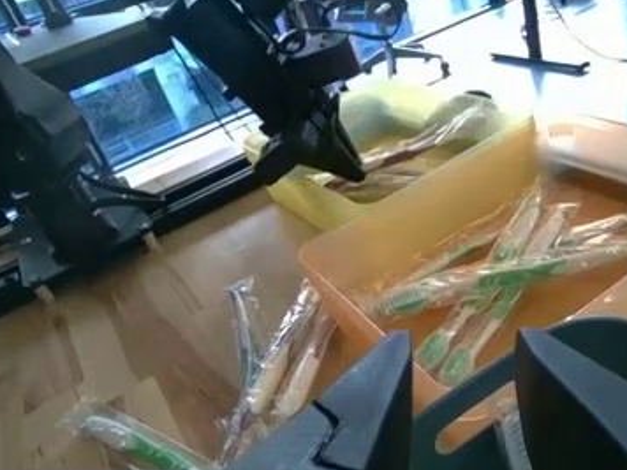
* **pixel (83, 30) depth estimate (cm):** 110
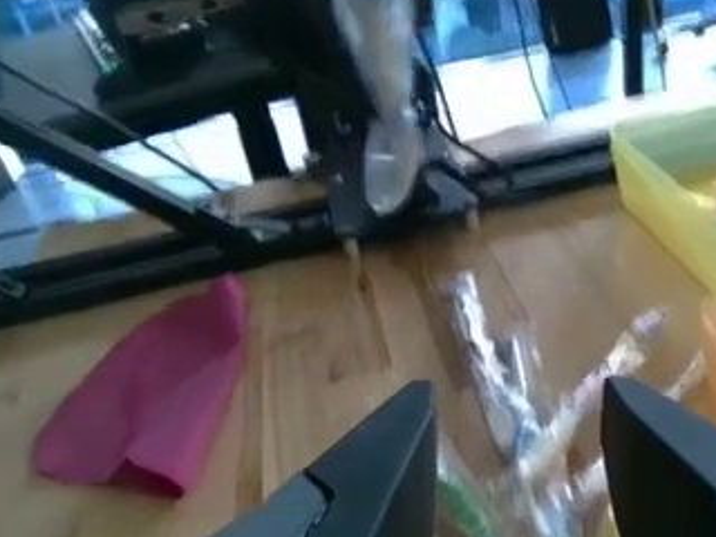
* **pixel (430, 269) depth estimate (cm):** 57
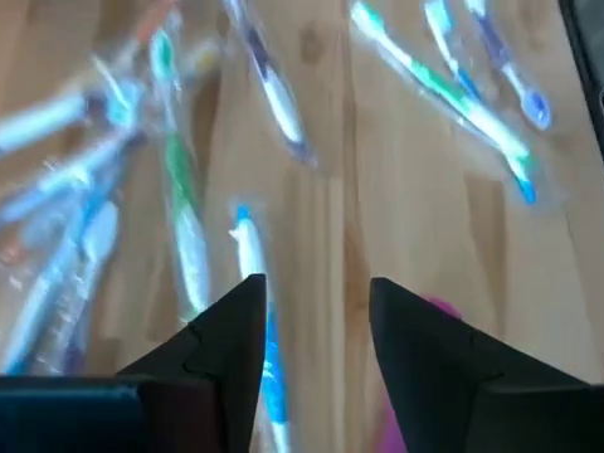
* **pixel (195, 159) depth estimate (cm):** 25
